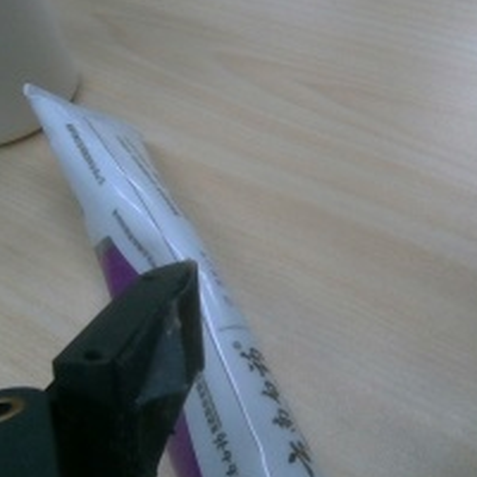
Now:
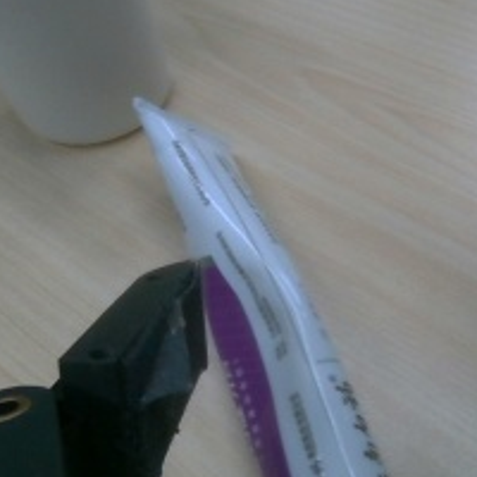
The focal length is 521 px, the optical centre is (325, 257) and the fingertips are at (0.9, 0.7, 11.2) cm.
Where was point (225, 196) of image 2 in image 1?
[122, 174]
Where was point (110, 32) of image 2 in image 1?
out of view
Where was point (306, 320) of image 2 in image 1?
[209, 291]
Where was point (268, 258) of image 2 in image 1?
[168, 232]
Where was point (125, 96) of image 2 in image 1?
[14, 85]
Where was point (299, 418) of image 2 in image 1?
[201, 391]
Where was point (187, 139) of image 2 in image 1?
[83, 122]
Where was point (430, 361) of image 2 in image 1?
[357, 325]
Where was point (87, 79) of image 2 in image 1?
out of view
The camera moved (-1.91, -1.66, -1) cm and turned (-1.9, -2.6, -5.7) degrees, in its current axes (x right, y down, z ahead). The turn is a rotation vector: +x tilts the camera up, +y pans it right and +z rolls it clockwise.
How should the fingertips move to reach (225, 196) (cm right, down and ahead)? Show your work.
In image 1: (122, 174)
Lens distortion: small
Corrected for the turn = (122, 174) rotated by (1.9, 2.6, 5.7) degrees = (157, 139)
Parallax in x = 157 - 225 = -68 px
Pixels from centre = 157 - 325 = -168 px
Depth = (focal length * move right - pixels from centre * move ahead) / parallax = (521 * (-1.91) - (-168) * (-1)) / (-68) = (-995.11 - 168) / (-68) = -1163.11 / (-68) = 17.1 cm
Right of the camera = (x - centre x) * depth / focal length = (225 - 325) * 17.1 / 521 = -3.3 cm
Down from the camera = (y - centre y) * depth / focal length = (196 - 257) * 17.1 / 521 = -2.0 cm
From the fingertips = (right, down, depth) - fingertips = (-3.3, -2.0, 17.1) - (0.9, 0.7, 11.2) = (-4.2, -2.7, 5.9) cm
Would closing now pinch that exact spot? no
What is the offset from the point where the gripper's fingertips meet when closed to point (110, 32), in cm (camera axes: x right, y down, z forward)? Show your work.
In image 1: out of view, so can't triangulate
Estimated depth ~ 19.9 cm
Right of the camera = (x - centre x) * depth / focal length = (110 - 325) * 19.9 / 521 = -8.2 cm
Down from the camera = (y - centre y) * depth / focal length = (32 - 257) * 19.9 / 521 = -8.6 cm
From the fingertips = (right, down, depth) - fingertips = (-8.2, -8.6, 19.9) - (0.9, 0.7, 11.2) = (-9.1, -9.3, 8.7) cm
Would closing now pinch that exact spot? no
